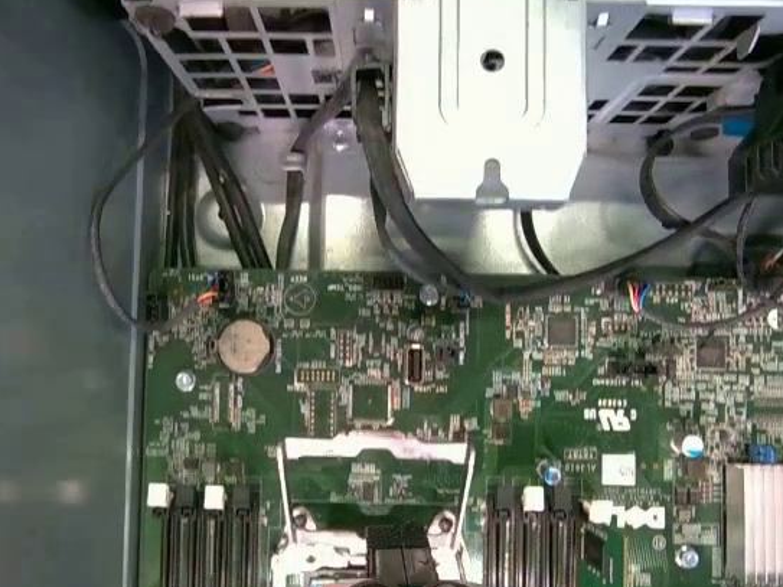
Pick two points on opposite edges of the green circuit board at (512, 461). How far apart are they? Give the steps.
Actual span ~ 22.5 cm
Opposite edges: (144, 455), (726, 466)
Span in the image = sqrt((726 - 144)**2 + (466 - 455)**2) = 582 px
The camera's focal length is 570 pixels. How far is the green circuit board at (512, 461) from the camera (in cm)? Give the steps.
Distance from the camera = focal length * actual span / span in the image = 570 * 22.5 / 582 = 22.0 cm
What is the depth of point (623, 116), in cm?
22.1
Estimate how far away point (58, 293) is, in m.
0.165
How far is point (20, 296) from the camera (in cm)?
14.6
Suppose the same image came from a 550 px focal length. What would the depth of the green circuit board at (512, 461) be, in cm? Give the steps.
Distance from the camera = focal length * actual span / span in the image = 550 * 22.5 / 582 = 21.3 cm
